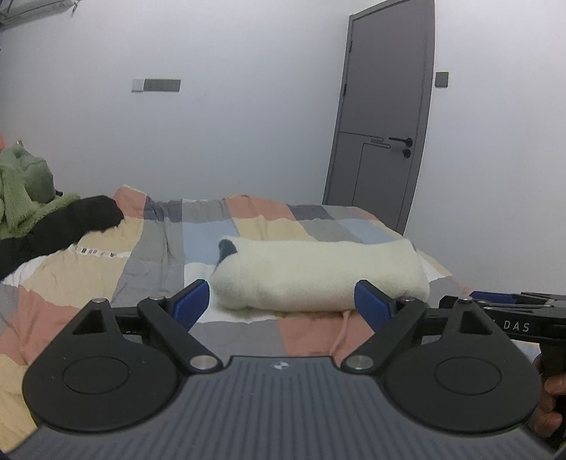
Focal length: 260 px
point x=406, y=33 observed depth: 1.22 meters
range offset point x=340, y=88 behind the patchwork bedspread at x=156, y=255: 1.32 meters
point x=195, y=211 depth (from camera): 0.84 meters
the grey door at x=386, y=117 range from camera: 1.49 meters
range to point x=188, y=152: 1.66 meters
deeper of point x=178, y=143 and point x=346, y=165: point x=346, y=165
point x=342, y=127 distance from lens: 1.94 meters
